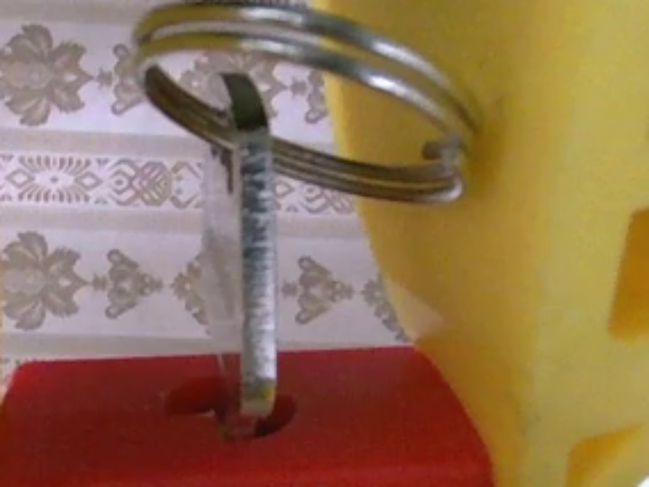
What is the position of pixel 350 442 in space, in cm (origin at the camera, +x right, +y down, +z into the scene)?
(0.2, 1.5, 6.7)

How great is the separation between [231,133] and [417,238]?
0.020 m

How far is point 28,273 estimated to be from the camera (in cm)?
60.3

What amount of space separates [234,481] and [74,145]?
1.892 ft

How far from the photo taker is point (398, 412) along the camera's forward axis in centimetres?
7.1

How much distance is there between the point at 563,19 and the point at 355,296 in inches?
23.64

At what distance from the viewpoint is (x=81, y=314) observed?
61.1cm

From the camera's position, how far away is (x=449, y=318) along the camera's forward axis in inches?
2.80

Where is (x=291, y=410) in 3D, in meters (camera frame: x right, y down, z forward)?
(-0.003, 0.013, 0.071)

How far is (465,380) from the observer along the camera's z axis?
0.232 feet

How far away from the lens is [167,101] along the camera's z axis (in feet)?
0.209

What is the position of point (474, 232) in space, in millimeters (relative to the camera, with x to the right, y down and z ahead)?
(10, -1, 62)

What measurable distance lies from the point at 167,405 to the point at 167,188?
55.9 centimetres

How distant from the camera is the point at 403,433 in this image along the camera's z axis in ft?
0.225

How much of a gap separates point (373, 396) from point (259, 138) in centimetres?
2.4

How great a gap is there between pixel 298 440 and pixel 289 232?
570 mm

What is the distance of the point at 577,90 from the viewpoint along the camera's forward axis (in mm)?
47

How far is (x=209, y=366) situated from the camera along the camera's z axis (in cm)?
7.6
